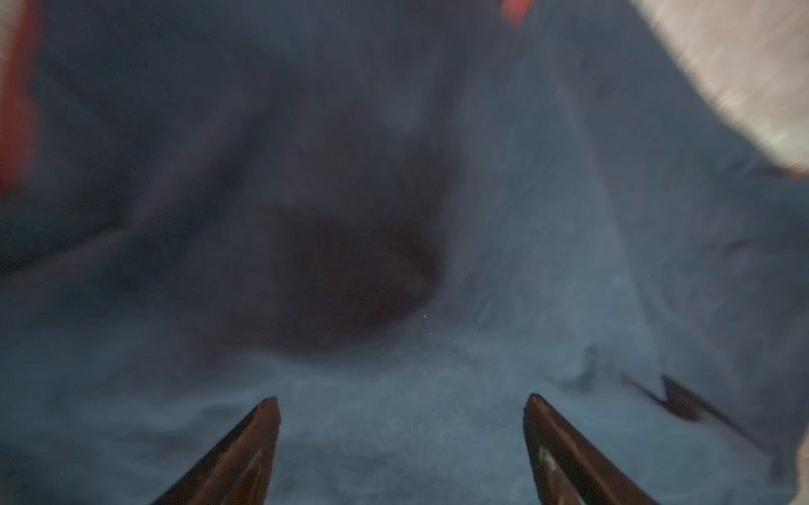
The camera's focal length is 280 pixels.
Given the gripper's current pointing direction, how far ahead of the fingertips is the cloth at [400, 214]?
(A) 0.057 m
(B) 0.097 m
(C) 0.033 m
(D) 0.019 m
(B) 0.097 m

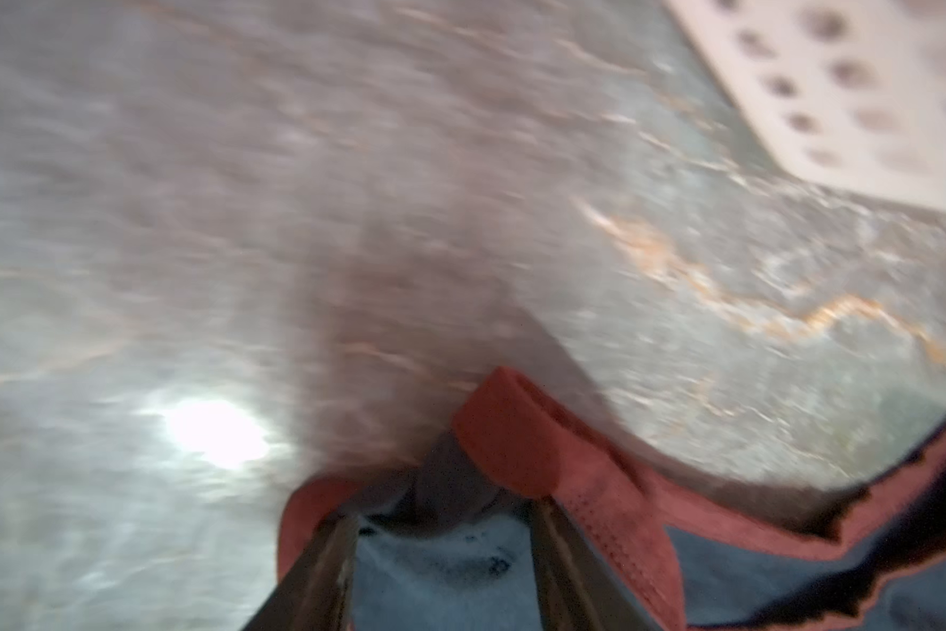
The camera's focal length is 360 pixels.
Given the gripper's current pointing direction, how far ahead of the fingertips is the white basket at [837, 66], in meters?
0.012 m

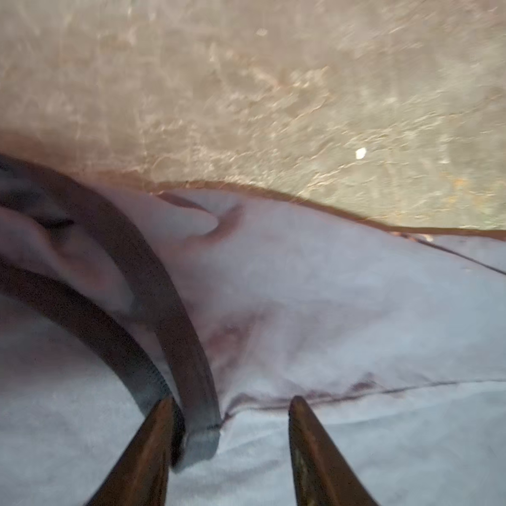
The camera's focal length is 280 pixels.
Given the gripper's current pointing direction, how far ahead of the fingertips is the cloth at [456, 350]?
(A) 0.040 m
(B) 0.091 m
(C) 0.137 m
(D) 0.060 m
(B) 0.091 m

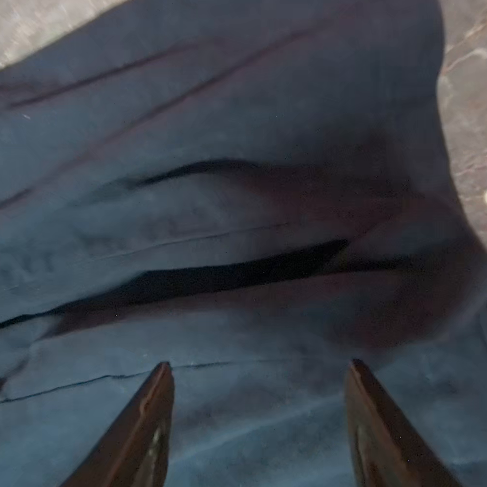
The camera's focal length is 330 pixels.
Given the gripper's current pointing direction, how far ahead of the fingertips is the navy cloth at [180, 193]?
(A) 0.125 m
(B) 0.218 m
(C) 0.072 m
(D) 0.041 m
(C) 0.072 m

